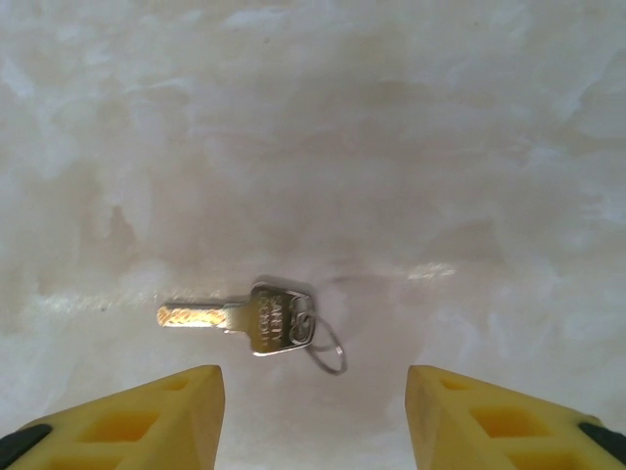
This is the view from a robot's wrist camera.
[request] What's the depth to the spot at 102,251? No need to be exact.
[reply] 13 cm
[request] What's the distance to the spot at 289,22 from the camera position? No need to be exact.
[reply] 12 cm
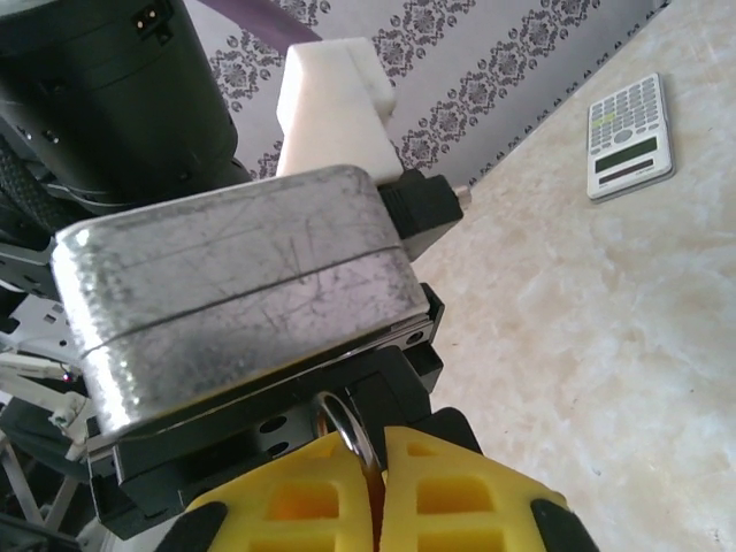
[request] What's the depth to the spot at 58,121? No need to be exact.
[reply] 11 cm
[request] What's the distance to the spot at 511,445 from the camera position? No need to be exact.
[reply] 37 cm
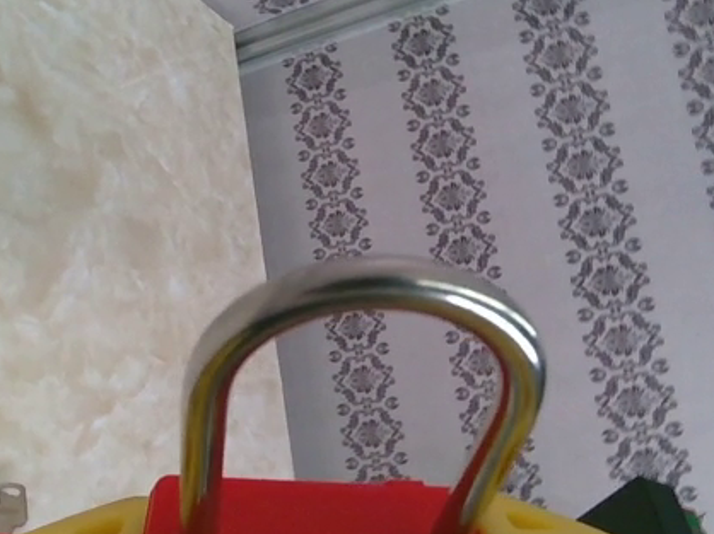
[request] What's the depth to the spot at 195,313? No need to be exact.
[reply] 57 cm
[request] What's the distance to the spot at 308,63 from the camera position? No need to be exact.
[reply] 81 cm
